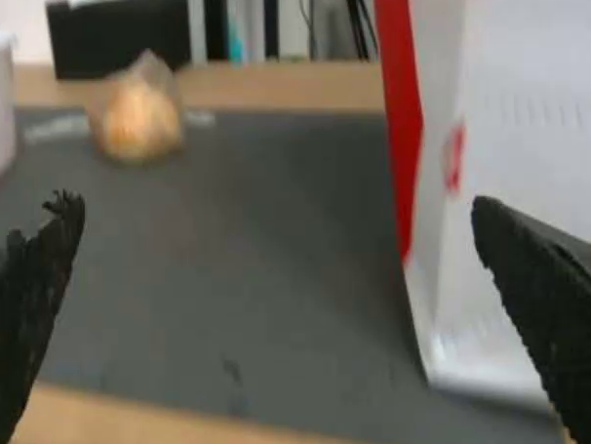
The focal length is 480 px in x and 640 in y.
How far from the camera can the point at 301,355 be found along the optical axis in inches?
10.26

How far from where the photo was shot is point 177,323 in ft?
0.919

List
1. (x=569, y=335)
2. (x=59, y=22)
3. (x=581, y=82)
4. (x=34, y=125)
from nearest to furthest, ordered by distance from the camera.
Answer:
(x=569, y=335) → (x=581, y=82) → (x=34, y=125) → (x=59, y=22)

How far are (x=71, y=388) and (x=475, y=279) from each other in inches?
7.94

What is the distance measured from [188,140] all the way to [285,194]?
0.514ft

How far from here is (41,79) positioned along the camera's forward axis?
76.9 cm

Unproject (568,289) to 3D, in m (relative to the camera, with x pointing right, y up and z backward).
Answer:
(0.051, -0.009, -0.095)

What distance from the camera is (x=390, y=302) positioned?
0.294 metres

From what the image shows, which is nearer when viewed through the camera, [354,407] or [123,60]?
[354,407]

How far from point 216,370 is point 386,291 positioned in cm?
11.3

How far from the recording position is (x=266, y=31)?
1.493 metres

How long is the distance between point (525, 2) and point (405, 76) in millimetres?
53

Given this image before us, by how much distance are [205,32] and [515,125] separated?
86.6 cm

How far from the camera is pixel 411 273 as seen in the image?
0.793 ft

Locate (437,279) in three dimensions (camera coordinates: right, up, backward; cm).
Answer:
(6.3, -1.9, -22.4)

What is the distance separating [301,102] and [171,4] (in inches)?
10.87

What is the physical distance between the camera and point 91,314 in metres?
0.284

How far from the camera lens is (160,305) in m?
0.291

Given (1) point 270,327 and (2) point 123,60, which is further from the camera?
(2) point 123,60

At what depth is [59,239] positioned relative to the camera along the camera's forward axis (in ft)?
0.343

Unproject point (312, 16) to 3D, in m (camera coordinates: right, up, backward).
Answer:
(0.063, 0.620, -1.915)

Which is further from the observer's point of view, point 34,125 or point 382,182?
point 34,125

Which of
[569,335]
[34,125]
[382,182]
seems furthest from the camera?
[34,125]
